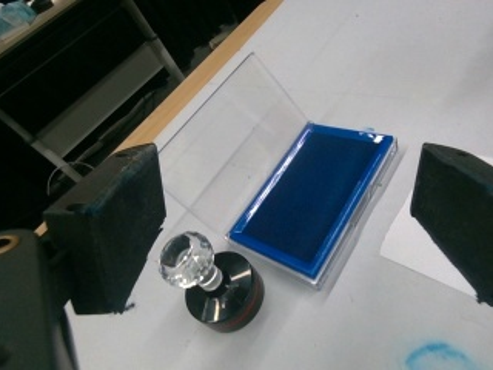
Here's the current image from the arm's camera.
[request] Shifting the round blue imprint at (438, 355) which way, left or right in the camera view, would widen the horizontal gap between it and the faceted crystal knob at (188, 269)?
[reply] right
[request] If tape were laid horizontally from the left edge of the picture, which would it reach only using more tape, the faceted crystal knob or the round blue imprint?
[reply] the round blue imprint
